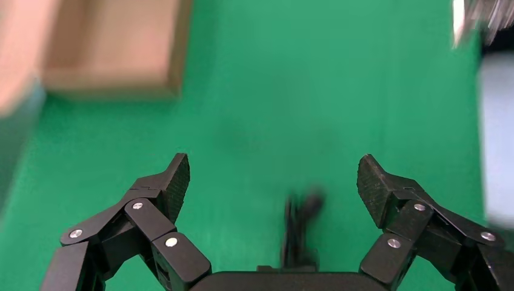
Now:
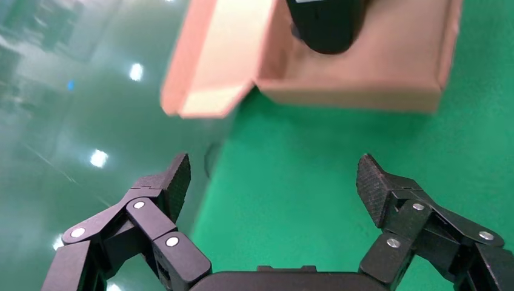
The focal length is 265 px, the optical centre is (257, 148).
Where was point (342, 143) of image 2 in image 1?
[129, 105]
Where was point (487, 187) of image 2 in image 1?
[217, 118]
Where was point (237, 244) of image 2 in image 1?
[53, 208]
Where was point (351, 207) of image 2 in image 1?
[139, 151]
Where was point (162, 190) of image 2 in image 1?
on the gripper
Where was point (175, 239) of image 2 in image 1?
on the gripper
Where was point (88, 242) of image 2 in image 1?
on the gripper
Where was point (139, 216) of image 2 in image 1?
on the gripper
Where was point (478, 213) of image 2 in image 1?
[214, 136]
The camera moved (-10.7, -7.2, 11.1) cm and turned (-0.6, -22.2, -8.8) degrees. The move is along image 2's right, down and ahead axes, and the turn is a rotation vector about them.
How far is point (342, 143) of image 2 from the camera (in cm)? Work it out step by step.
In image 1: (129, 105)
Lens distortion: small
Corrected for the turn = (129, 105) rotated by (0.6, 22.2, 8.8) degrees = (247, 96)
Disparity in x = 247 − 342 = -95 px
Pixels from centre = 247 − 257 = -10 px
Depth = (focal length × move right − pixels from centre × move ahead) ÷ disparity = (265 × (-10.7) − (-10) × 11.1) ÷ (-95) = (-2835.5 − (-111)) ÷ (-95) = -2724.5 ÷ (-95) = 28.7 cm
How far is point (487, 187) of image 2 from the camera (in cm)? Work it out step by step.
In image 1: (217, 118)
Lens distortion: small
Corrected for the turn = (217, 118) rotated by (0.6, 22.2, 8.8) degrees = (326, 117)
Disparity in x = 326 − 487 = -161 px
Pixels from centre = 326 − 257 = 69 px
Depth = (focal length × move right − pixels from centre × move ahead) ÷ disparity = (265 × (-10.7) − 69 × 11.1) ÷ (-161) = (-2835.5 − 765.9) ÷ (-161) = -3601.4 ÷ (-161) = 22.4 cm
